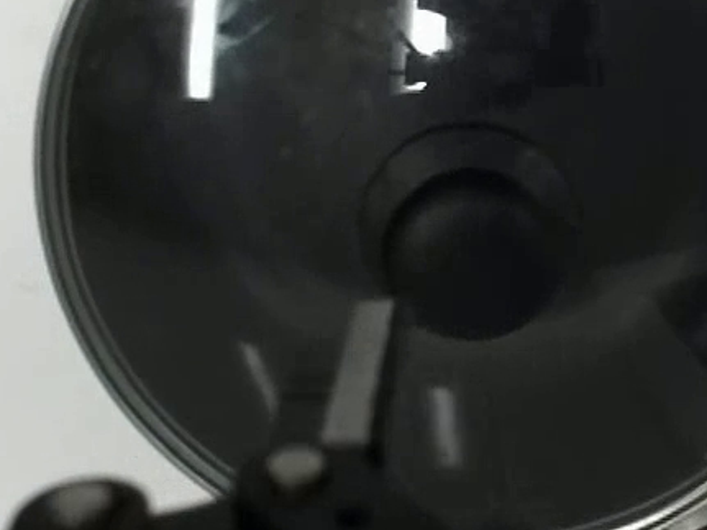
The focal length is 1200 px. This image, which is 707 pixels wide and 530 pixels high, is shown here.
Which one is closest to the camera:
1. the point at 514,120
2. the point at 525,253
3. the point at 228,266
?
the point at 525,253

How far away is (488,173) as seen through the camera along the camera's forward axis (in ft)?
0.974

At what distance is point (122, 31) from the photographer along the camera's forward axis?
341mm

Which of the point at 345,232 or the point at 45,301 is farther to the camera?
the point at 45,301

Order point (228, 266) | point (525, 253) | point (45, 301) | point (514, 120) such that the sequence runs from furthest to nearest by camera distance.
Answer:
point (45, 301) > point (228, 266) > point (514, 120) > point (525, 253)

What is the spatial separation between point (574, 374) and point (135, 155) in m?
0.146

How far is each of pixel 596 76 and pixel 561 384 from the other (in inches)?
3.90

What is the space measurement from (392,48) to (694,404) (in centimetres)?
14.7

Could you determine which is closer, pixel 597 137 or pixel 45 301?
pixel 597 137

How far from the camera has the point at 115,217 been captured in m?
0.361

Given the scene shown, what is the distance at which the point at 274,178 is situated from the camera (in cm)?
34.8

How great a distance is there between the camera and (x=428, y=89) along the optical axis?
0.328m

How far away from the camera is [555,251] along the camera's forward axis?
29.4 cm

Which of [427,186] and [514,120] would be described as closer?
[427,186]

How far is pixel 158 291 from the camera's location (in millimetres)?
368

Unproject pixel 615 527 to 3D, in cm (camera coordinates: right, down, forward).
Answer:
(8.5, 8.5, 38.6)

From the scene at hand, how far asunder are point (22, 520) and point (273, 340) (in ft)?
0.850

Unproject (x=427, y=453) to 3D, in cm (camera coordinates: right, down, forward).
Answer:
(2.4, 5.9, 38.0)

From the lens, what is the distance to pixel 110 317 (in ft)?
1.220

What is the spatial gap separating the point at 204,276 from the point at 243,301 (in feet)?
0.045

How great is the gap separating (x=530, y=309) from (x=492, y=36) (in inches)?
3.11

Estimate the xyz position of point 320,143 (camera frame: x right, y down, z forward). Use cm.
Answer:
(-0.9, -3.4, 34.0)

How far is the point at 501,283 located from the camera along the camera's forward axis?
0.292 metres
